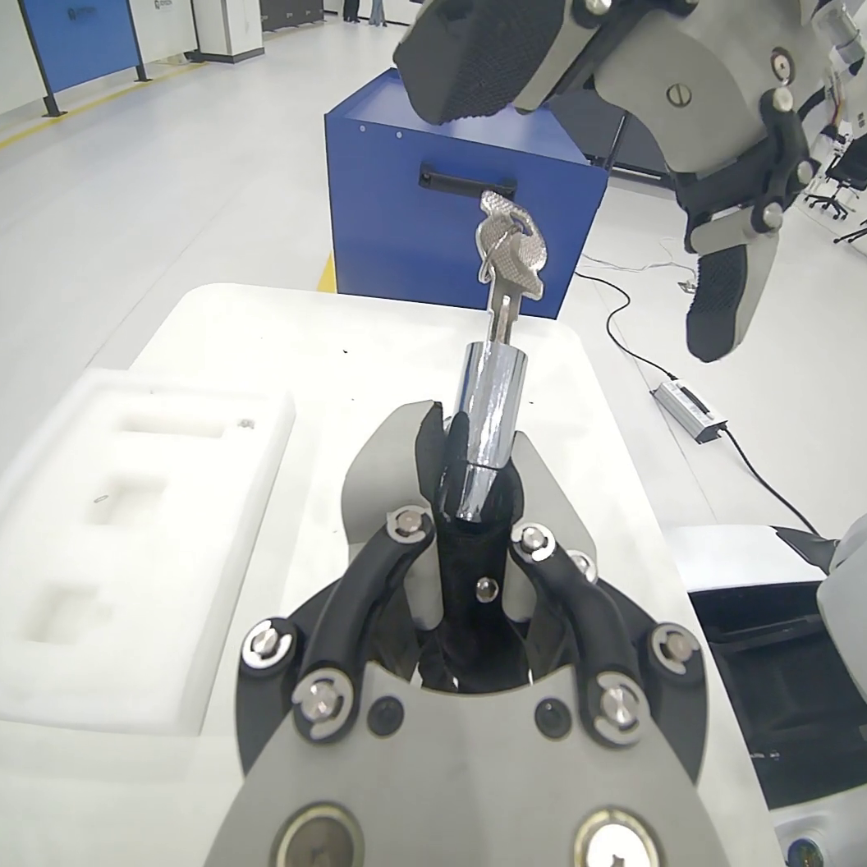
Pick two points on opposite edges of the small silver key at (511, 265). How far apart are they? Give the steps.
Physical span ≈ 2.1 cm
Endpoints: (480, 267), (544, 263)
Apparent span = √((544 − 480)² + (267 − 263)²) = 64 px
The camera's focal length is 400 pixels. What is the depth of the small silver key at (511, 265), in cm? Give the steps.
Depth = focal length × physical span / apparent span = 400 × 2.1 / 64 = 13.1 cm
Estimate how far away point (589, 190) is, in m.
0.570
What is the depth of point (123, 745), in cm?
22.9
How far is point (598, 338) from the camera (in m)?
1.819
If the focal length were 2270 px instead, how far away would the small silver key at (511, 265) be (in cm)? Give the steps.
Depth = focal length × physical span / apparent span = 2270 × 2.1 / 64 = 74.5 cm
